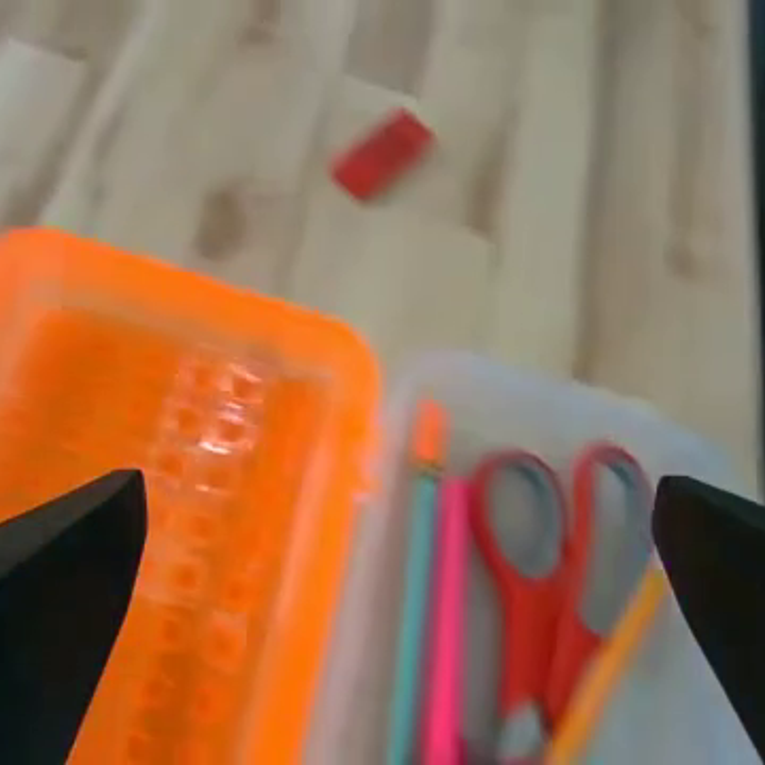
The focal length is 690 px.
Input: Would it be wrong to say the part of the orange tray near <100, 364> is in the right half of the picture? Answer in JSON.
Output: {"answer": "yes"}
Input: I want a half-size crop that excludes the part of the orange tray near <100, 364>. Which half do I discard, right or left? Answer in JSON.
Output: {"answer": "left"}
